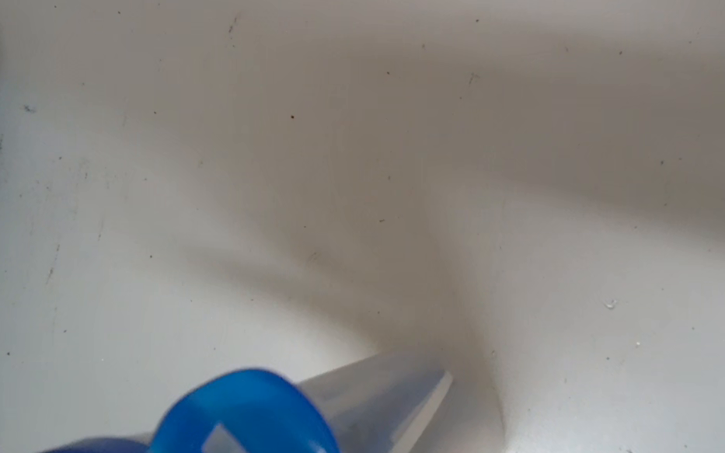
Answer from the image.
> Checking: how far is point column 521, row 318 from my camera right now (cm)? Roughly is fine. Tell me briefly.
Seen from the camera, point column 521, row 318 lies at a depth of 21 cm.
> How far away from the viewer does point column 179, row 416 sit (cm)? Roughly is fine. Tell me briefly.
From where the picture was taken, point column 179, row 416 is about 11 cm away.
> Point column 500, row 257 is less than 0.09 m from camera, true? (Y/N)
N
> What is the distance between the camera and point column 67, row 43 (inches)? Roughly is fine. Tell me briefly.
Point column 67, row 43 appears at a camera distance of 14 in.
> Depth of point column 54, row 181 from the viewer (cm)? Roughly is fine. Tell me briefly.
Along the camera's viewing axis, point column 54, row 181 is 35 cm out.
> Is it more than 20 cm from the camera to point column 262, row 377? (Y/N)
N
